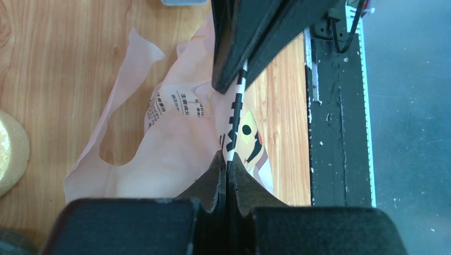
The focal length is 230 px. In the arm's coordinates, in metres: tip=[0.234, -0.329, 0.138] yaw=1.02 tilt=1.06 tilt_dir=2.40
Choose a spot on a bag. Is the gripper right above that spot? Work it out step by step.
Bag: at (188, 109)
Where the gripper would land: (190, 158)
Gap right in the picture ≈ -0.018 m
Gap up in the picture ≈ 0.041 m
Picture right, in the arm's axes = (cos(yaw), sin(yaw)) = (cos(1.02), sin(1.02)) = (0.523, 0.852)
Picture up, in the arm's axes = (-sin(yaw), cos(yaw)) = (-0.852, 0.523)
Move = gap right * picture right + gap up * picture up = -0.018 * (0.523, 0.852) + 0.041 * (-0.852, 0.523) = (-0.044, 0.006) m
Target = tip + move = (0.234, -0.329) + (-0.044, 0.006) = (0.190, -0.323) m
Length of the move = sqrt((-0.044)^2 + 0.006^2) = 0.044 m
Lined up (within 0.02 m)? 0.044 >= 0.02, so no
